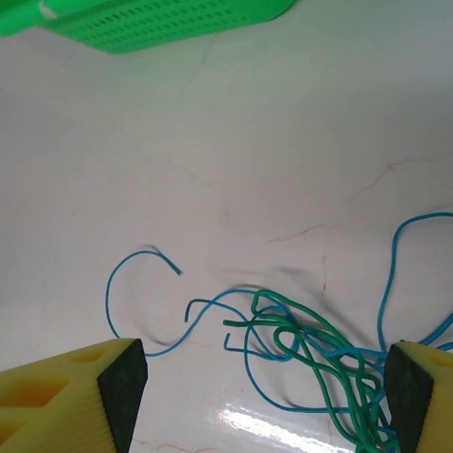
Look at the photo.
To center the gripper's aim on the green basket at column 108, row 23, which vertical direction in the camera picture?
=> Up.
how far do I still have to push forward to be even with the green basket
=> 214 millimeters.
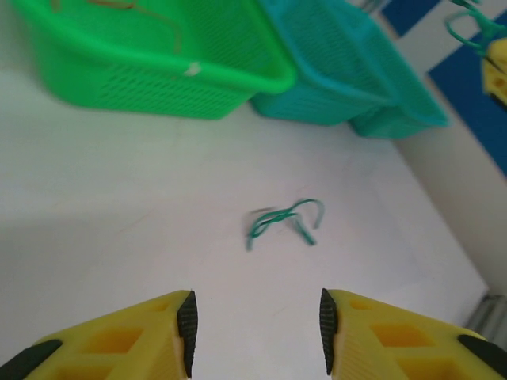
To center the gripper's aim on the basket at column 106, row 57, which vertical direction in the camera picture?
=> Up.
how far do I still have to push forward to be even with the basket at column 106, row 57
=> 143 millimeters.
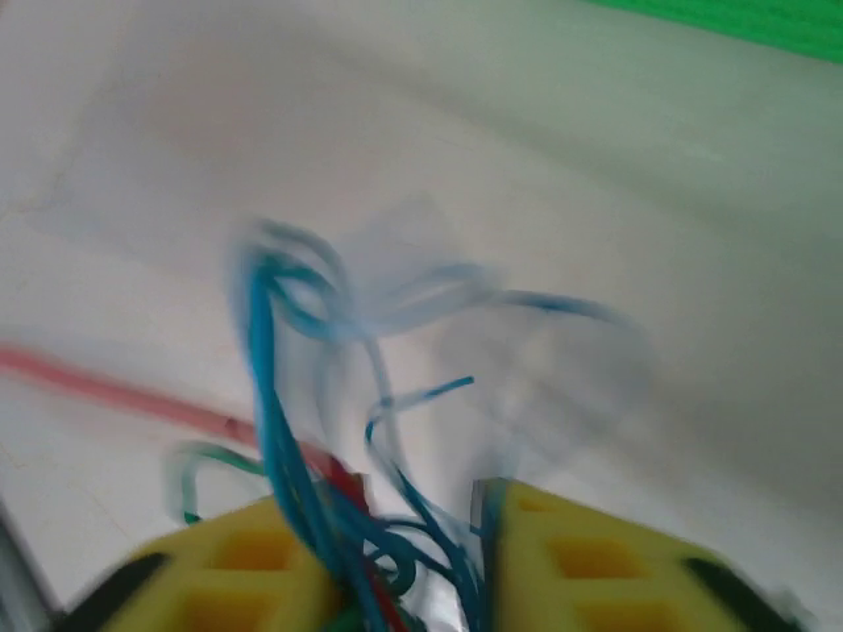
To center the gripper's aim on the green basket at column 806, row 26, which vertical direction in the camera picture?
=> Up.
how far do I still have to push forward to be even with the green basket
=> 99 millimeters.
